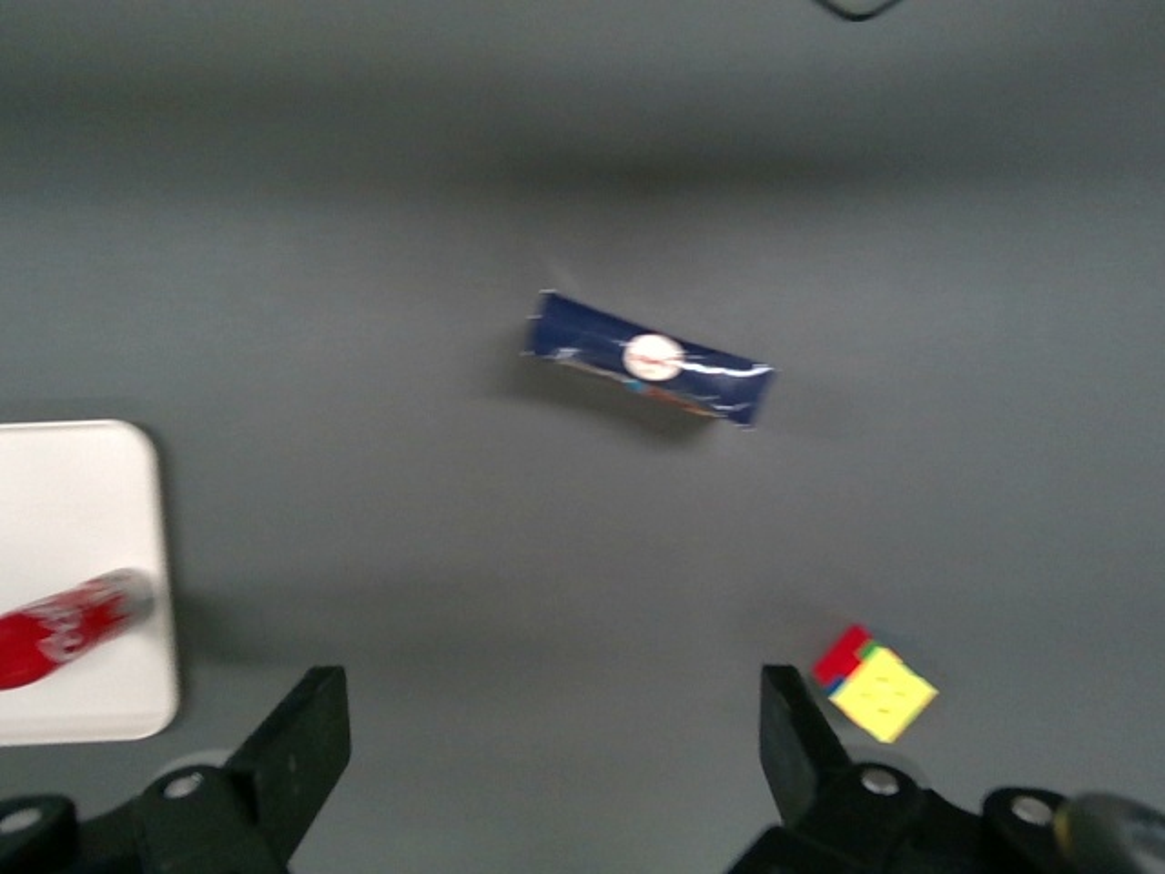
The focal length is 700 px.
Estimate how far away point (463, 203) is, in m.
0.558
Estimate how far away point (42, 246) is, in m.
0.558
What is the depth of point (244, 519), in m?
0.580
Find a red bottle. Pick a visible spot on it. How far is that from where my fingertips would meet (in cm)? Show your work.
Where the fingertips would meet: at (547, 678), depth ≈ 15.5 cm
Red bottle: at (50, 632), depth ≈ 48.4 cm
Forward = object depth - fingertip depth = 48.4 - 15.5 = 32.9 cm
Right of the fingertips ≈ -36.7 cm
Down from the fingertips ≈ 8.3 cm
Total distance = √(forward² + right² + down²) = √(32.9² + (-36.7)² + 8.3²) = 50.0 cm
